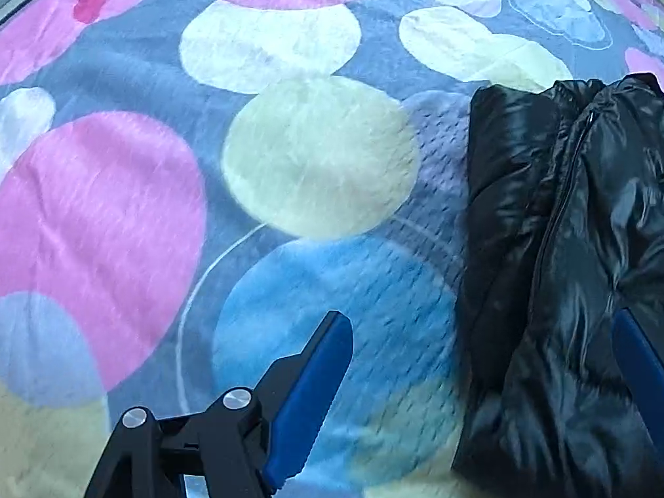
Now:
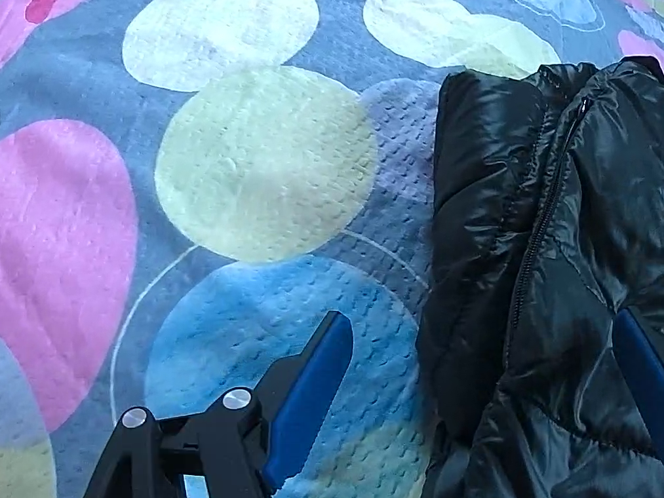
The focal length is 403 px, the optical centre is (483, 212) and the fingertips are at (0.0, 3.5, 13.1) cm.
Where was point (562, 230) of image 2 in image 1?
[574, 217]
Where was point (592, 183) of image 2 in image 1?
[596, 181]
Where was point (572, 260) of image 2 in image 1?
[582, 241]
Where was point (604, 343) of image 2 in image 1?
[605, 308]
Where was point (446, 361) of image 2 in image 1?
[480, 322]
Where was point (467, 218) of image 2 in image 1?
[498, 205]
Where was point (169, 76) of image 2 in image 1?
[229, 79]
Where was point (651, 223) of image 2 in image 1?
[643, 214]
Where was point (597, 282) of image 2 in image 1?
[600, 261]
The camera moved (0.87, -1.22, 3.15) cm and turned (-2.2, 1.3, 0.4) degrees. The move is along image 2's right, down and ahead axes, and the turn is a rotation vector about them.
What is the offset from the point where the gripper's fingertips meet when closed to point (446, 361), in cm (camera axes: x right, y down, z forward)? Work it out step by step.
In image 1: (480, 322)
Lens distortion: too large to triangulate
Depth ≈ 12.2 cm
Right of the camera ≈ -1.2 cm
Down from the camera ≈ 4.8 cm
Offset = (right, down, depth) - fingertips = (-1.2, 4.8, 12.2) - (0.0, 3.5, 13.1) = (-1.2, 1.3, -0.9) cm
Would closing now pinch that exact spot? maybe
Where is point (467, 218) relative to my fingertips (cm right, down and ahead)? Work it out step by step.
In image 1: (498, 205)
Lens distortion: small
Without the rotation = (498, 205) rotated by (2.2, -1.3, -0.4) degrees = (489, 189)
Disparity in y = 189 - 218 = -29 px
Pixels from centre = 189 - 212 = -23 px
Depth = (focal length * move down - pixels from centre * move ahead) / disparity = (403 * (-1.22) - (-23) * 3.15) / (-29) = (-491.66 - (-72.45)) / (-29) = -419.21 / (-29) = 14.5 cm
Right of the camera = (x - centre x) * depth / focal length = (467 - 483) * 14.5 / 403 = -0.6 cm
Down from the camera = (y - centre y) * depth / focal length = (218 - 212) * 14.5 / 403 = 0.2 cm
Offset = (right, down, depth) - fingertips = (-0.6, 0.2, 14.5) - (0.0, 3.5, 13.1) = (-0.6, -3.3, 1.4) cm
Would closing now pinch that exact spot? no
